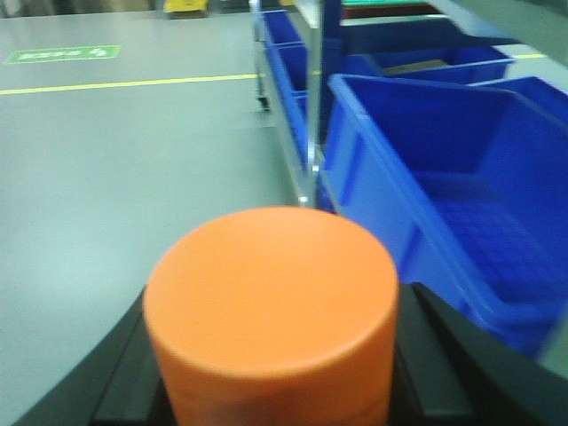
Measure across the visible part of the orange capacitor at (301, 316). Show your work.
Physical size ≈ 4.3 cm
Edges: (145, 316), (397, 316)
Apparent size = 397 - 145 = 252 px
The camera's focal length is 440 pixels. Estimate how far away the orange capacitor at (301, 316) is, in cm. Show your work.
Distance from the camera = focal length · physical size / apparent size = 440 · 4.3 / 252 = 7.5 cm
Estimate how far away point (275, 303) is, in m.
0.08
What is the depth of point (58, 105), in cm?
256.4
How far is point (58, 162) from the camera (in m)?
2.09
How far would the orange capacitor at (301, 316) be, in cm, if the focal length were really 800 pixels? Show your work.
Distance from the camera = focal length · physical size / apparent size = 800 · 4.3 / 252 = 13.7 cm
